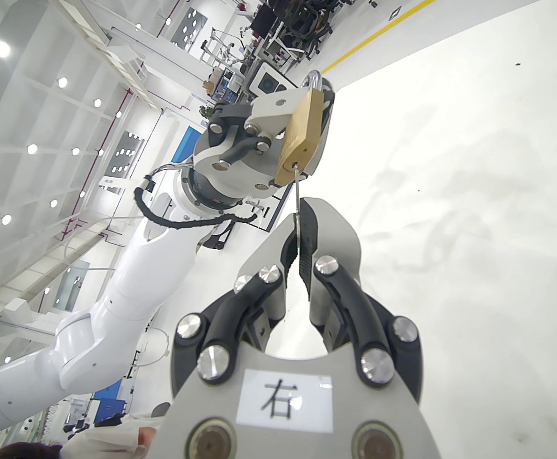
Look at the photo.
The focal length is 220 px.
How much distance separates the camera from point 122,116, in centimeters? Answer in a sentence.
The z-distance from the camera to point 122,116 is 511.3 centimeters.
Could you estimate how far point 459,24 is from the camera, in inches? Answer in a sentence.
Relative to the camera, point 459,24 sits at a depth of 42.7 inches.
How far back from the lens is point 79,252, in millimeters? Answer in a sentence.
Measured from the camera, point 79,252 is 4808 millimeters away.
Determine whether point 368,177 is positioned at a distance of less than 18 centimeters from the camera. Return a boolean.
false
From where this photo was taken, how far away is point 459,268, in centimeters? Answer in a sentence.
Relative to the camera, point 459,268 sits at a depth of 19.7 centimeters.
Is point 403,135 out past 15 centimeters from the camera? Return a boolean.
true
